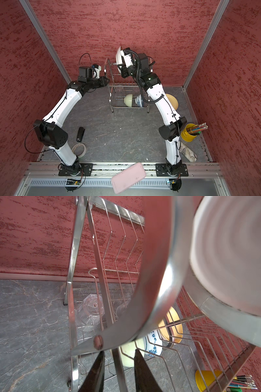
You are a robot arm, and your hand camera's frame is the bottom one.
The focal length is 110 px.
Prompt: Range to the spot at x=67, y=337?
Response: Approximately 33.9 cm.

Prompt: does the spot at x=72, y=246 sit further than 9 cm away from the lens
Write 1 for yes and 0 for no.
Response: 1

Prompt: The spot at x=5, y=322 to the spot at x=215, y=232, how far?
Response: That's roughly 46.4 cm.

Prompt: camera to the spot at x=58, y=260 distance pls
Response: The depth is 35.2 cm.

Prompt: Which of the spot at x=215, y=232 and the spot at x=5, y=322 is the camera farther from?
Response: It would be the spot at x=5, y=322.

